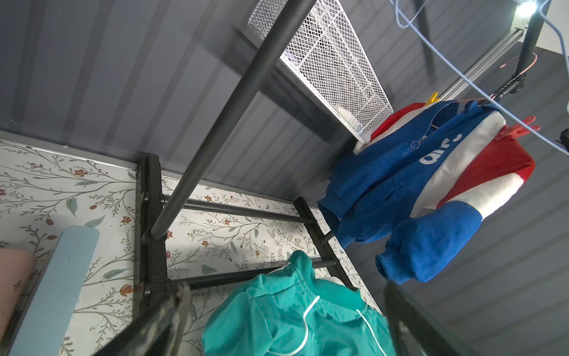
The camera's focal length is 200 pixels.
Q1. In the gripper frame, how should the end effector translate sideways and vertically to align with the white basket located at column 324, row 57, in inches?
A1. The sideways and vertical offset from the gripper's axis to the white basket located at column 324, row 57 is 2.7 in right and 4.2 in up.

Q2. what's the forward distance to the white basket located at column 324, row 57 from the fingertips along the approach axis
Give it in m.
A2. The white basket located at column 324, row 57 is 0.327 m ahead.

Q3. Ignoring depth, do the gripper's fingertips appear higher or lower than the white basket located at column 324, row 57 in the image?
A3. The gripper's fingertips are lower in the image.

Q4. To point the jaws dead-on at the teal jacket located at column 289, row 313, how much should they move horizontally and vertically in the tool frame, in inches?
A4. To center the teal jacket located at column 289, row 313 on the tool axis, the gripper moves 0.3 in right and 6.8 in down.

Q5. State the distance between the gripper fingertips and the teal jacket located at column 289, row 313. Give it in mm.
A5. My estimate: 196 mm.

